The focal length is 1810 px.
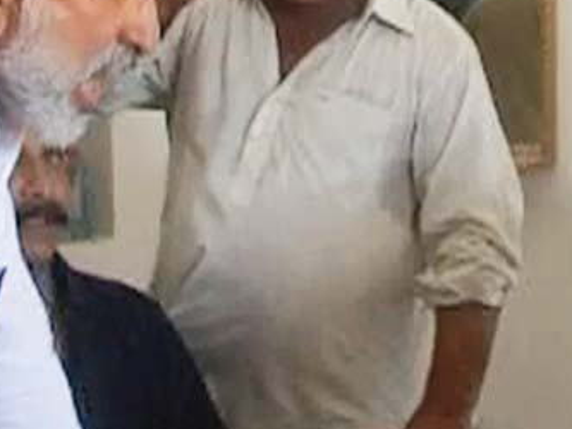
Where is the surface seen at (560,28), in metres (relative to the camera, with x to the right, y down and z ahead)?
(0.50, -0.34, 3.29)

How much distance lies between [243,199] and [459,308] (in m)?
0.37

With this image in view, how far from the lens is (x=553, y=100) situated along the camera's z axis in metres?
3.30

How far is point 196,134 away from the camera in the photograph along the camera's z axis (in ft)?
9.21

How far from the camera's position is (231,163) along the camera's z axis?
2746mm

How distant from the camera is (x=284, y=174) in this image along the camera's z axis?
2.71 meters

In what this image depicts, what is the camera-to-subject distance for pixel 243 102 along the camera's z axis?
2765mm

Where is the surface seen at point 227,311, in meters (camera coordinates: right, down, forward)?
(-0.09, 0.15, 2.76)

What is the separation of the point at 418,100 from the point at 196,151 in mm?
357

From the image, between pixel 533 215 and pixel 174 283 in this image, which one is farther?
pixel 533 215

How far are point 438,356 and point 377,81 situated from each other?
42 centimetres

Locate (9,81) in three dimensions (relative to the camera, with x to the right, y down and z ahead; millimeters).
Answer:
(-258, -124, 1704)

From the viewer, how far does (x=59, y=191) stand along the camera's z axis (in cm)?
267

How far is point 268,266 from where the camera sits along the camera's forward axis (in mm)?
2718

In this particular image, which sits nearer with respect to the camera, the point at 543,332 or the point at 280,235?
the point at 280,235

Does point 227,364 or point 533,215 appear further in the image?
point 533,215

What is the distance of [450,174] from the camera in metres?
2.66

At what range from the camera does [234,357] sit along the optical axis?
2.78 metres

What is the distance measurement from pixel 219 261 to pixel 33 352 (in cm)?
80

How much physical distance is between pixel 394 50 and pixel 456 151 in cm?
19

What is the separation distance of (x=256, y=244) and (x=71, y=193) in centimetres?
50
